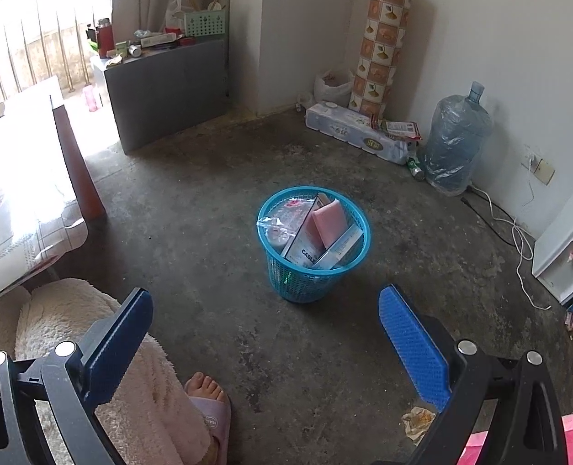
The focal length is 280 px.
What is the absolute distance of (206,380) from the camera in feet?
1.77

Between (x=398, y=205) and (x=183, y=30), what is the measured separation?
117.2 cm

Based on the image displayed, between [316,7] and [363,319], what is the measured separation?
1.35m

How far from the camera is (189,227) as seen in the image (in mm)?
836

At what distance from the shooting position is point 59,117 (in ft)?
1.68

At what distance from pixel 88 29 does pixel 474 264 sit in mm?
2329

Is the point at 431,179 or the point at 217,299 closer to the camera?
the point at 217,299

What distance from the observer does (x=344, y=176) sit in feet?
3.52

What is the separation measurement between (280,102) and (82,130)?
1116 millimetres

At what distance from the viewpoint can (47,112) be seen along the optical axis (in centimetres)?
38.5

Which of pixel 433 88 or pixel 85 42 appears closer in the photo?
pixel 433 88

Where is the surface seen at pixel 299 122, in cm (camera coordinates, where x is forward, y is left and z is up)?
(131.7, -6.8, 54.4)

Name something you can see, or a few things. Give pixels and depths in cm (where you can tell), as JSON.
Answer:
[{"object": "grey cabinet", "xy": [171, 89], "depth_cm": 100.1}, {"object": "white dispenser", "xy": [569, 249]}, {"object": "patterned roll", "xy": [381, 48], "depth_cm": 98.6}, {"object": "crumpled scrap", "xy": [418, 422], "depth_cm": 51.9}, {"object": "cable", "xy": [514, 231]}, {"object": "blue mesh waste basket", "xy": [314, 249]}]

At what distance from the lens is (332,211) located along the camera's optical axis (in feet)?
2.08

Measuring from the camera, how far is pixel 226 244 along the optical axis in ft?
2.67

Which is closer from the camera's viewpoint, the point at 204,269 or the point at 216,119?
the point at 204,269

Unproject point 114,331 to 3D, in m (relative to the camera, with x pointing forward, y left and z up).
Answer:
(0.077, 0.056, -0.034)

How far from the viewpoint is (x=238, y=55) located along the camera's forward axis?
116.3cm
